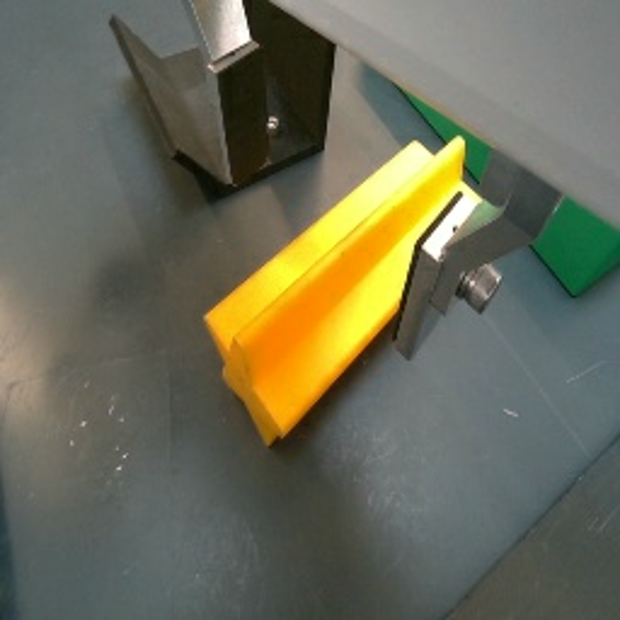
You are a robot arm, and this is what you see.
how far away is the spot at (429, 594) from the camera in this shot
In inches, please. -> 6.1 inches
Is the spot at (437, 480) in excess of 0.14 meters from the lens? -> Yes
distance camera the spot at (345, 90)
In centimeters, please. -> 30.3 centimeters
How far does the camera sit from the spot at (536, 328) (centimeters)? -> 21.8 centimeters
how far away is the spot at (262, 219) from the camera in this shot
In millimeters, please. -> 238 millimeters
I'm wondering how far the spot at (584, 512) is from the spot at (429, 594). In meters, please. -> 0.071 meters
